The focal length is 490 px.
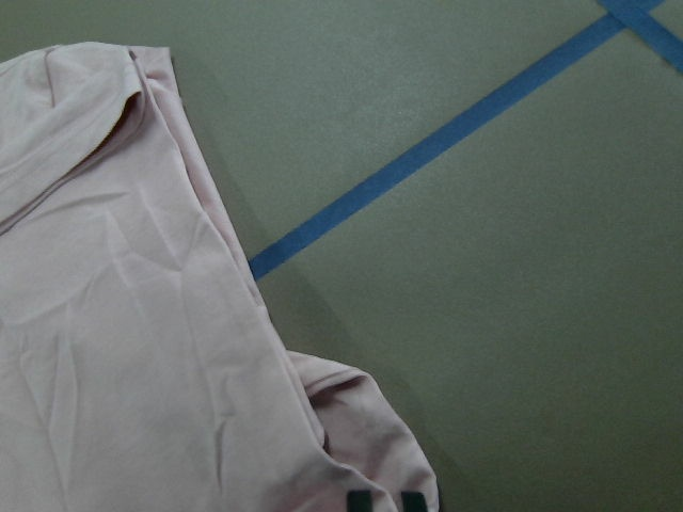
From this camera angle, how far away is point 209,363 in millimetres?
189

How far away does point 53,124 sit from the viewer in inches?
9.88

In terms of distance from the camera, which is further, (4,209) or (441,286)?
(4,209)

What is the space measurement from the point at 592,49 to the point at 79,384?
0.833 ft

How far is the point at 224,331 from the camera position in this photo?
0.614 ft

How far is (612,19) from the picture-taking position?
0.662 ft

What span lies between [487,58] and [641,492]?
6.73 inches

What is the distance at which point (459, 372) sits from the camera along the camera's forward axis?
0.576 ft

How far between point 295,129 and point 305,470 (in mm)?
142

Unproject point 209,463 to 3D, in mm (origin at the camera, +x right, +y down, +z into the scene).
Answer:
(-50, 79, 185)

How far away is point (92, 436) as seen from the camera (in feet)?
0.655

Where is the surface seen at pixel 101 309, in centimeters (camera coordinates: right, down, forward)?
(-10.5, 2.4, 21.6)

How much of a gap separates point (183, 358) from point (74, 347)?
57mm

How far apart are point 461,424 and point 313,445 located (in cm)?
5.2

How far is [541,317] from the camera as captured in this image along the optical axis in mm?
174

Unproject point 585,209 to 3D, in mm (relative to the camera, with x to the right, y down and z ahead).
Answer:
(89, -16, 182)

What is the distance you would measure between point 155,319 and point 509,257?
0.143 m

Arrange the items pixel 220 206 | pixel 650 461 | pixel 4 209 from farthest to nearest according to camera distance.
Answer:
1. pixel 4 209
2. pixel 220 206
3. pixel 650 461

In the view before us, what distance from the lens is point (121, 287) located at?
214 mm

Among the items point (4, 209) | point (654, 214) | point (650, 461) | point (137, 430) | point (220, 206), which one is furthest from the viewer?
point (4, 209)

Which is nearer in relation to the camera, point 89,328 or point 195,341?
point 195,341

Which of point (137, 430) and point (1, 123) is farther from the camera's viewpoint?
point (1, 123)

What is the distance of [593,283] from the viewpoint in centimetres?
17.3
